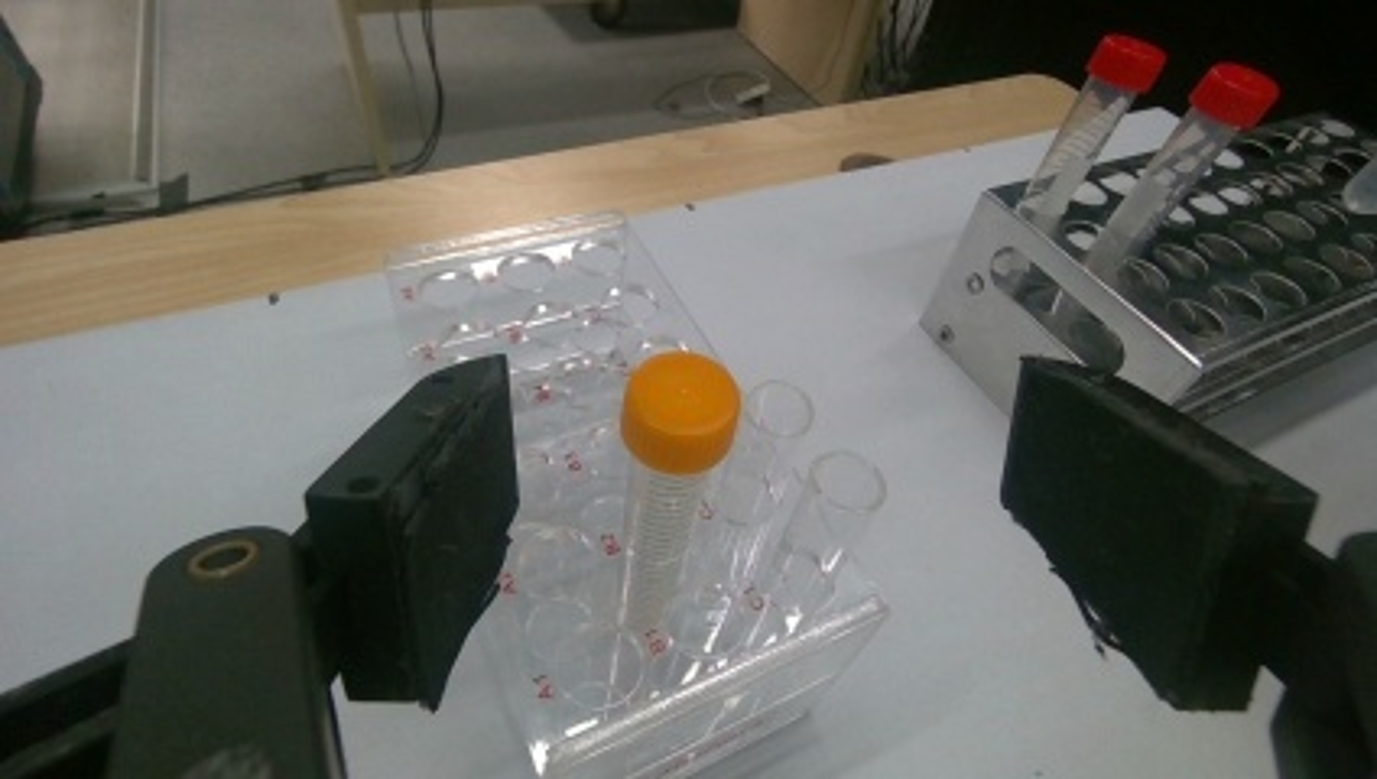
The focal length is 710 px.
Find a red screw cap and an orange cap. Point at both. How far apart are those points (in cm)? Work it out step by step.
Red screw cap: pixel (1125, 63), depth ≈ 22.7 cm
Orange cap: pixel (680, 407), depth ≈ 12.2 cm
Difference in the image plane ≈ 18.1 cm
Depth difference = 22.7 - 12.2 = 10.5 cm
Distance = sqrt(difference in the image plane^2 + depth difference^2) = sqrt(18.1^2 + 10.5^2) = 20.9 cm
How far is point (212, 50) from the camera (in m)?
1.817
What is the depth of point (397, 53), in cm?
184.6
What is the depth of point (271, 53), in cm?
183.4
